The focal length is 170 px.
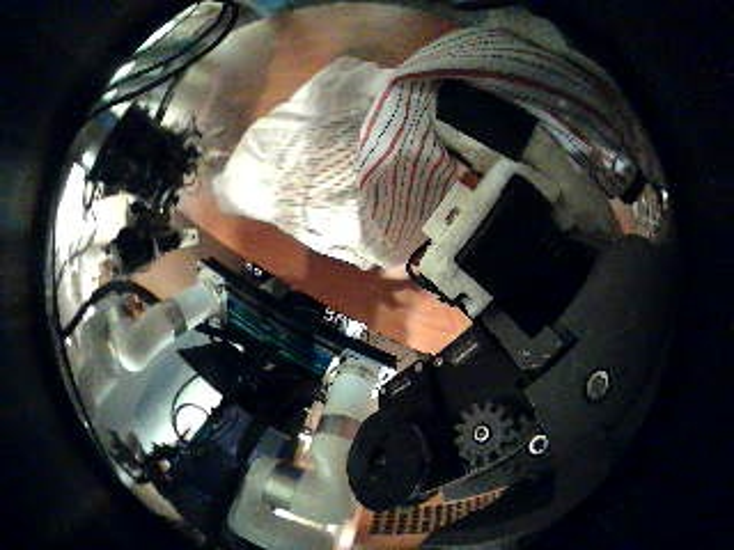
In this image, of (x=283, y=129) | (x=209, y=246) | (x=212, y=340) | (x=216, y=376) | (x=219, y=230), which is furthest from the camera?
(x=209, y=246)

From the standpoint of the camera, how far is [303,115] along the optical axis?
6.73 inches

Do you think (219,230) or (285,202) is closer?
(285,202)

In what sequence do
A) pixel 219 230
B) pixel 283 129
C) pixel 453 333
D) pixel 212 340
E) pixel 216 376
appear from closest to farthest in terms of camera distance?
pixel 283 129 < pixel 453 333 < pixel 219 230 < pixel 216 376 < pixel 212 340

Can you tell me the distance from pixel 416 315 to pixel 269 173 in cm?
29.0

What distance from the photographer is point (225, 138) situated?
214 mm

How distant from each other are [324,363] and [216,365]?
31.7cm

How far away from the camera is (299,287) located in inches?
10.63

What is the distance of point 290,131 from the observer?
0.182 metres

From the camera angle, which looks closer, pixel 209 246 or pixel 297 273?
pixel 297 273

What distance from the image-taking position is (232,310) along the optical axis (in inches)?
15.76

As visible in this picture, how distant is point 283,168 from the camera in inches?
7.73

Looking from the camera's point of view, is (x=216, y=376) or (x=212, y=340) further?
(x=212, y=340)

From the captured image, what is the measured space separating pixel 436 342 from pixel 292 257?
26.4 centimetres

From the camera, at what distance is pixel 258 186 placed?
20.1 centimetres

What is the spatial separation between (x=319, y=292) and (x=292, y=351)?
0.243 metres

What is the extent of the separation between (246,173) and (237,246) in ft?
0.443

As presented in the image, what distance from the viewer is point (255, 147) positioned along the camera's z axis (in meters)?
0.191

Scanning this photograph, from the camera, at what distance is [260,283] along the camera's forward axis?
0.416 m

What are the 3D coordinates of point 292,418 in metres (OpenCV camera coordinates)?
(-0.174, 0.373, 0.333)

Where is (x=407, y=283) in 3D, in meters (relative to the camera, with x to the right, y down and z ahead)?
(0.063, 0.017, 0.234)

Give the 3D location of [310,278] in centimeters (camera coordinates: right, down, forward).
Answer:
(-7.8, 1.2, 26.0)

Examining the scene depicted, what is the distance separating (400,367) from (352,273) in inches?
50.49
